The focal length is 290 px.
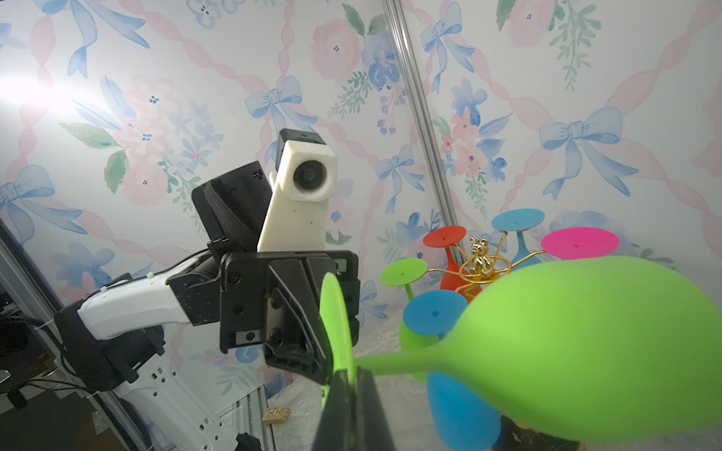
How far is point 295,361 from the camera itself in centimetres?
16.5

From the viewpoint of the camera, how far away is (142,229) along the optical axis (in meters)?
0.626

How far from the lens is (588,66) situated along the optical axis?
19.86 inches

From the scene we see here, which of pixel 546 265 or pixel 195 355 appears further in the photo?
pixel 195 355

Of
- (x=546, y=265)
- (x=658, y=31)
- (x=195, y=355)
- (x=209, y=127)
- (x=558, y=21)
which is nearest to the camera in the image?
(x=546, y=265)

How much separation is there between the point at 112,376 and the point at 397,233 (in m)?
0.722

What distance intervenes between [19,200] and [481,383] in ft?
2.723

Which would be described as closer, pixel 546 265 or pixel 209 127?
pixel 546 265

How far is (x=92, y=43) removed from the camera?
0.539 m

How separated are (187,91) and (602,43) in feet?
2.569

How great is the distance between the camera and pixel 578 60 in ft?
1.686

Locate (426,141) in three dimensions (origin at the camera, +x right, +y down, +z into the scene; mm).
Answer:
(201, -247, 904)

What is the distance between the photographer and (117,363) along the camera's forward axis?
1.257ft

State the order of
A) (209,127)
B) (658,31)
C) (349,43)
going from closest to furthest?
(658,31) → (209,127) → (349,43)

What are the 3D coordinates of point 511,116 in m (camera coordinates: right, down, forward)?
(0.339, -0.232, 0.660)

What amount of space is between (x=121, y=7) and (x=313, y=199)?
0.685 meters

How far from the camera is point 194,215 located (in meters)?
0.660

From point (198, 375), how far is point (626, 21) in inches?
42.37

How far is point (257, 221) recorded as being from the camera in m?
0.255

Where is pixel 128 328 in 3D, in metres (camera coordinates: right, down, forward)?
(-0.295, 0.122, 0.357)

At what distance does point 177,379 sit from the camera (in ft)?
1.444

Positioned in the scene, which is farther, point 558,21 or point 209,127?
point 209,127

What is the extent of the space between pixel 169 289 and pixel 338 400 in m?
0.296
